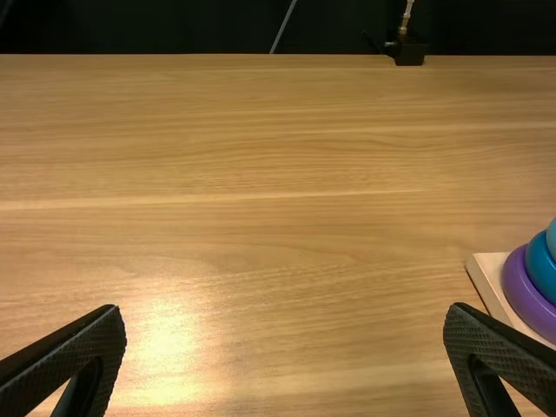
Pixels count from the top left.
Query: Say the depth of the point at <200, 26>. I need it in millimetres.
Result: 551 millimetres
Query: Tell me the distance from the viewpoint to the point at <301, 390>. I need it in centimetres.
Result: 19.3 centimetres
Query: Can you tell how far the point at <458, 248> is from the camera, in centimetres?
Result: 27.5 centimetres
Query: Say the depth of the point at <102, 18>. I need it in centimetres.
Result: 53.1 centimetres
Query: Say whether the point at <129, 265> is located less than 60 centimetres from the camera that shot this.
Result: yes
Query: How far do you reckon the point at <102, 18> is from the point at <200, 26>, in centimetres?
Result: 15.2 centimetres
